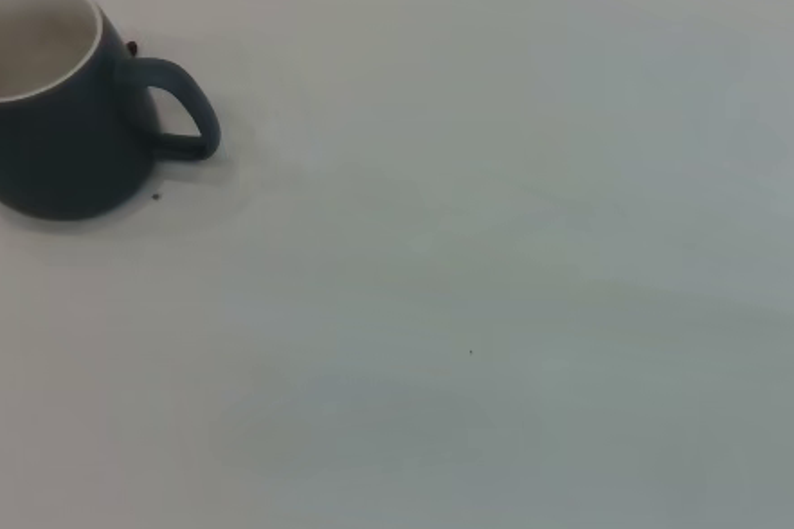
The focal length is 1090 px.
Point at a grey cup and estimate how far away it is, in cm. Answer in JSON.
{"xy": [65, 99], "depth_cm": 49.6}
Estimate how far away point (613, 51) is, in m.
0.63
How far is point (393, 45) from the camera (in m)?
0.63
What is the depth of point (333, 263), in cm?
55.5
